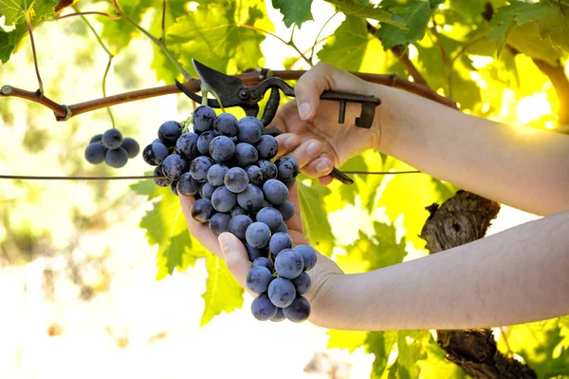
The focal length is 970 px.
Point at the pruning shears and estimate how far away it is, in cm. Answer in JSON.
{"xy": [253, 95], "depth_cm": 96.4}
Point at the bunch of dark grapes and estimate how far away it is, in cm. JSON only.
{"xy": [241, 200], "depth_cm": 81.4}
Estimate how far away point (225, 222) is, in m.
0.83
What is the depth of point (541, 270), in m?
0.83
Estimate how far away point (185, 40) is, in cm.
127.1
